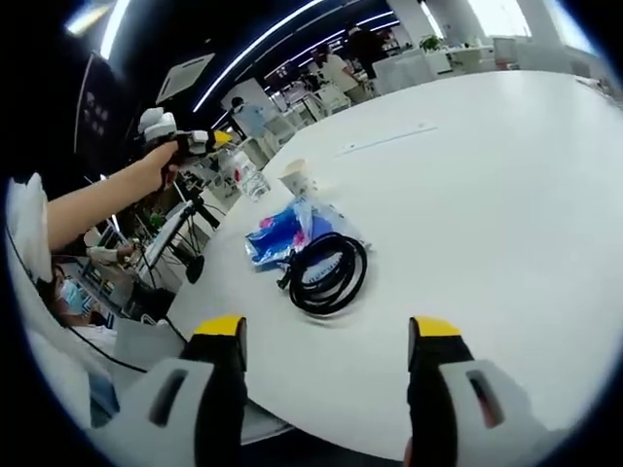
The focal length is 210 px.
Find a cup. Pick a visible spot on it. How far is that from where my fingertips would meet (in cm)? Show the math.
Where the fingertips would meet: pixel (338, 311), depth: about 12.8 cm
Cup: pixel (297, 180), depth: about 39.3 cm
Forward = object depth - fingertip depth = 39.3 - 12.8 = 26.5 cm
Right of the fingertips: about -5.8 cm
Down from the fingertips: about -14.9 cm
Distance = sqrt(forward^2 + right^2 + down^2) = sqrt(26.5^2 + (-5.8)^2 + (-14.9)^2) = 30.9 cm
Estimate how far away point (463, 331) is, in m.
0.132
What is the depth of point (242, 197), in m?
0.787
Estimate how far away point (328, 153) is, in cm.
59.8
